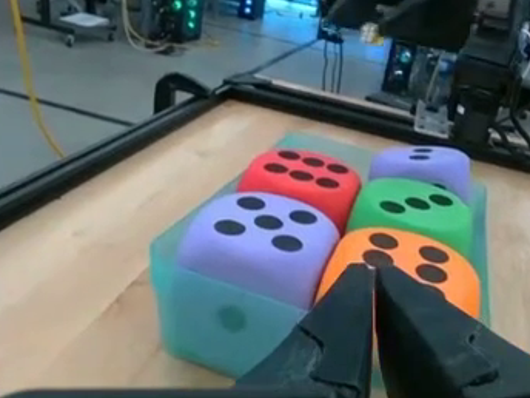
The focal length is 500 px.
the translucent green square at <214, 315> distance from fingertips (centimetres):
17.6
